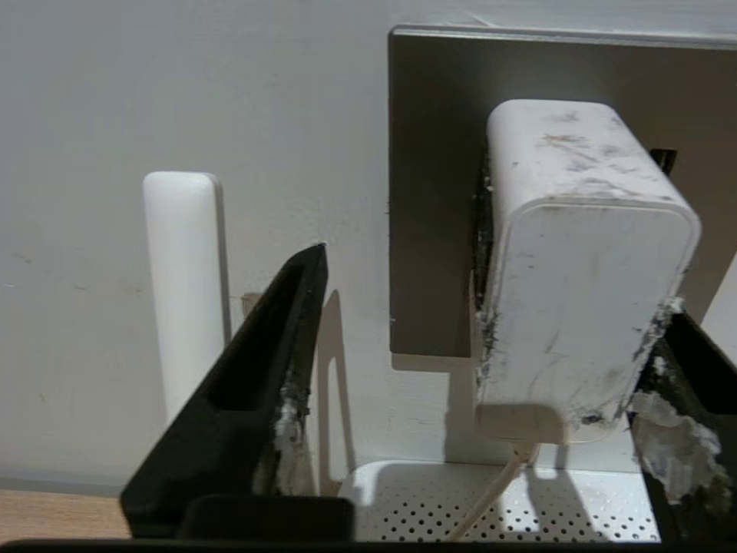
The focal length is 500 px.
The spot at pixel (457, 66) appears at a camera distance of 0.102 meters.
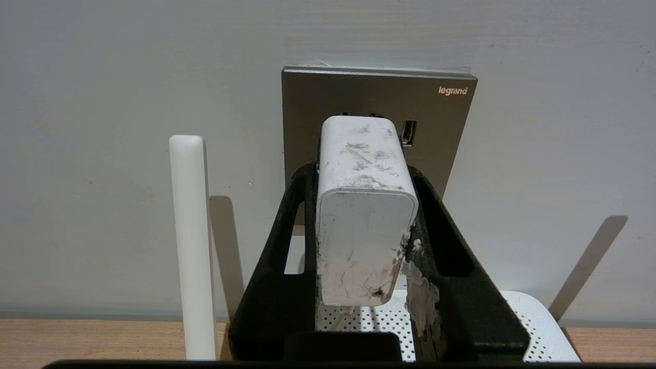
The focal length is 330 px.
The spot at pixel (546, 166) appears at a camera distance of 0.185 meters.
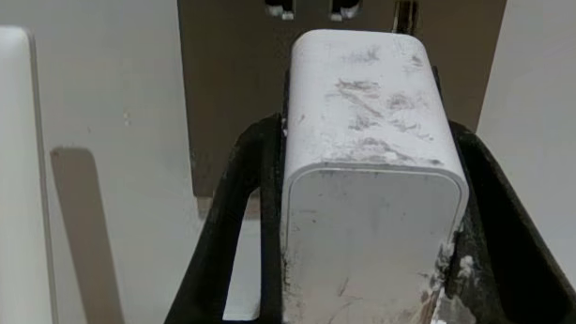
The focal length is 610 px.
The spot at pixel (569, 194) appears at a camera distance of 0.207 meters.
